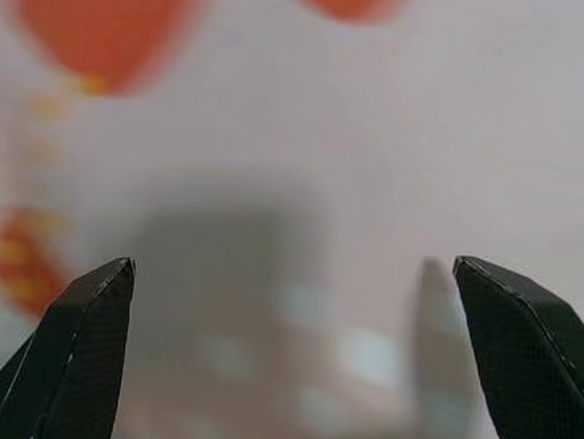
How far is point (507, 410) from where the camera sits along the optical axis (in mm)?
95

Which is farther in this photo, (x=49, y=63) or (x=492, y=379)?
(x=49, y=63)

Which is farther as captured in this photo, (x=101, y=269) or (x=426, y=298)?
(x=426, y=298)

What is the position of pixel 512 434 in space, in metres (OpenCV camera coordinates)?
(0.036, 0.035, 0.093)

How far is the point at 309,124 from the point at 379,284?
0.147ft

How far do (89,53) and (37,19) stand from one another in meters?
0.028

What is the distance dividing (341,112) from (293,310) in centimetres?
5.3

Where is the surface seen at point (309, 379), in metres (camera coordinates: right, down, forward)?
(0.004, 0.042, 0.143)

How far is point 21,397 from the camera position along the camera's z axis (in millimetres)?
69

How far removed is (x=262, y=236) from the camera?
0.464ft

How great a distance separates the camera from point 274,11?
0.149 metres

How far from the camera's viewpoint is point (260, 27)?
0.488 ft

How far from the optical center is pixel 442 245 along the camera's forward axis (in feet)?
0.444

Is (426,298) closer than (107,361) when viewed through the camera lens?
No

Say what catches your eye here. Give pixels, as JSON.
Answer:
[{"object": "blurred pillow fabric", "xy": [265, 93]}]

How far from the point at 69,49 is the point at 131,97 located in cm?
3.1

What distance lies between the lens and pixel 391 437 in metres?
0.140

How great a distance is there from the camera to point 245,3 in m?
0.151
